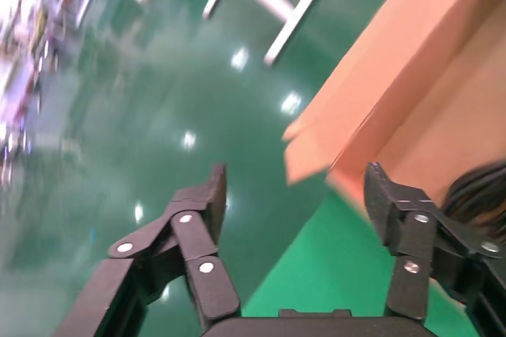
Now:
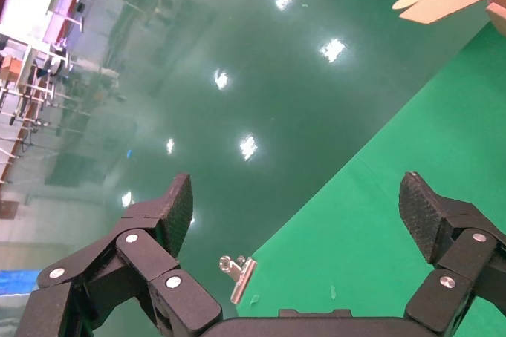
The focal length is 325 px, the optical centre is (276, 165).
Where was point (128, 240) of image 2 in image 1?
on the gripper
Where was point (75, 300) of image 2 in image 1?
on the gripper
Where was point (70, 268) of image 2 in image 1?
on the gripper
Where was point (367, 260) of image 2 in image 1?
out of view
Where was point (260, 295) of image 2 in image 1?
out of view
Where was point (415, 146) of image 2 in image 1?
[312, 270]
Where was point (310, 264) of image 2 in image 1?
out of view
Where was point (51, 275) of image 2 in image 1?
on the gripper
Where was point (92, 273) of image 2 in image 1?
on the gripper
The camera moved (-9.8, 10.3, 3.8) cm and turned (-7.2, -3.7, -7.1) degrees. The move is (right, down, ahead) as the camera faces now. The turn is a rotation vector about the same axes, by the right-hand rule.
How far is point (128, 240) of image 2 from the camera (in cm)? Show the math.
Same point in image 1: it moves with the camera, so can't triangulate
Depth ≈ 10.5 cm
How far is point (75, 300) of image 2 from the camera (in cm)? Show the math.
Same point in image 1: it moves with the camera, so can't triangulate
Depth ≈ 8.8 cm
